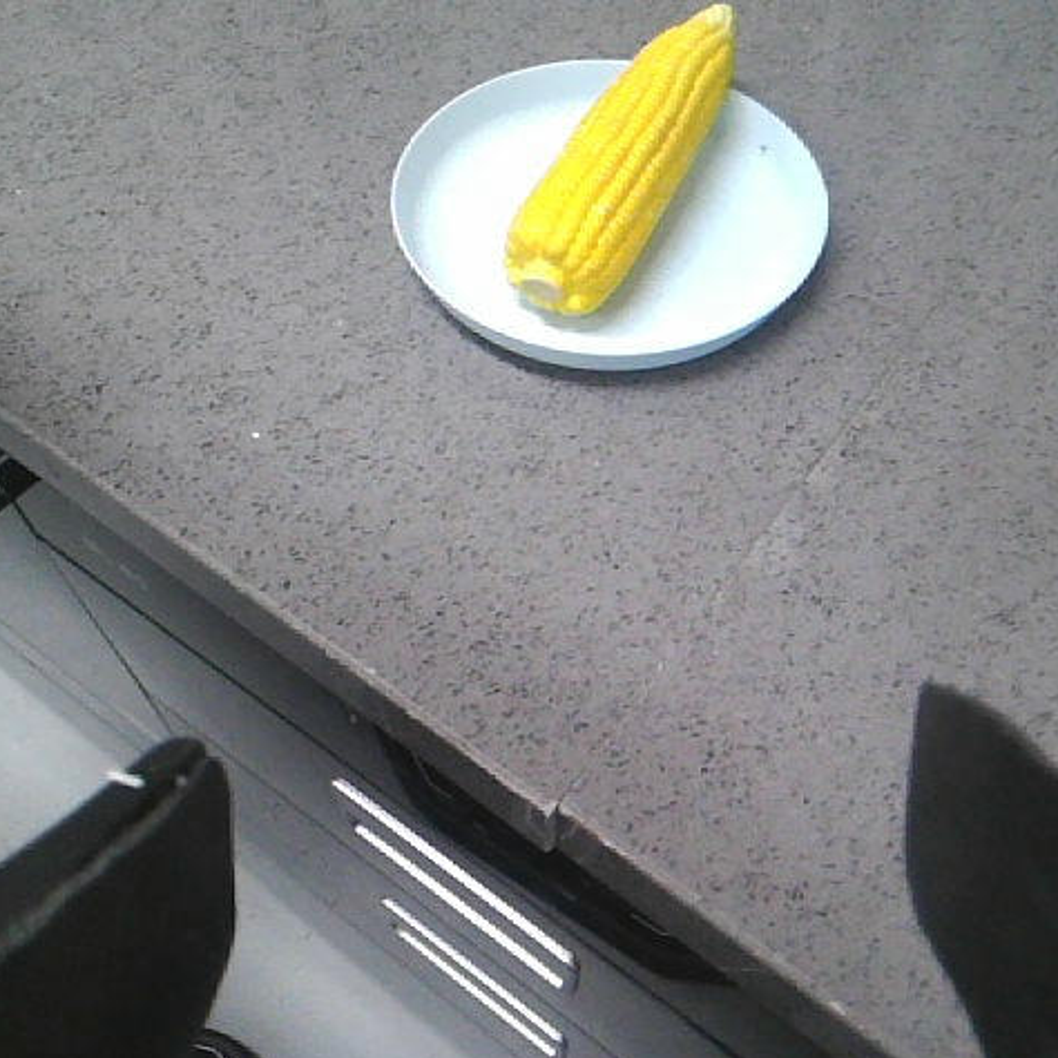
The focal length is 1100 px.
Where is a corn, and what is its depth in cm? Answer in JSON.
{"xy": [585, 224], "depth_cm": 41.8}
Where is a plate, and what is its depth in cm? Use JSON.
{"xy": [737, 239], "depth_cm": 47.8}
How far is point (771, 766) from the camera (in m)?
0.346
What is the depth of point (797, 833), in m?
0.334
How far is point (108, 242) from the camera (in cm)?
47.3
